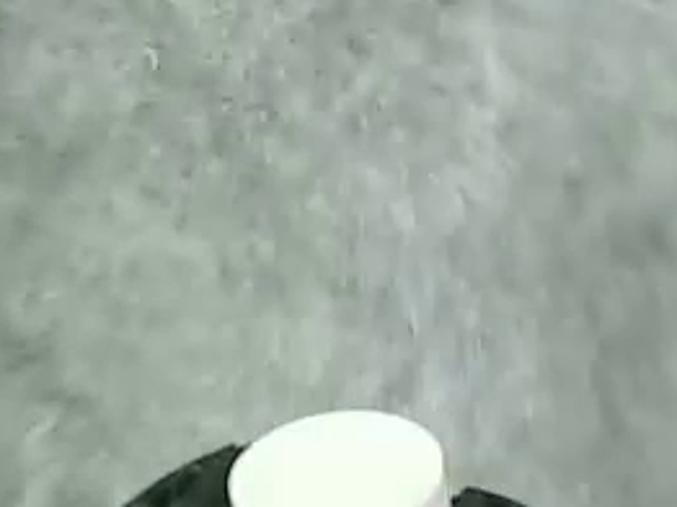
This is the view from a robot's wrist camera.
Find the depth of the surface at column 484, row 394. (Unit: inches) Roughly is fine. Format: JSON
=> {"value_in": 7}
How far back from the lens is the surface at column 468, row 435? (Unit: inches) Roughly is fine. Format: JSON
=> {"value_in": 7}
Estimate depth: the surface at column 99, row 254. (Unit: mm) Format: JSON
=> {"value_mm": 174}
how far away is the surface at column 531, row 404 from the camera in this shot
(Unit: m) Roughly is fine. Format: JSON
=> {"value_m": 0.18}
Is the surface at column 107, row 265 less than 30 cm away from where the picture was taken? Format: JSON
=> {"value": true}
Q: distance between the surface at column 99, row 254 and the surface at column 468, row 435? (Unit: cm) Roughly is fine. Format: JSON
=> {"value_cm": 6}
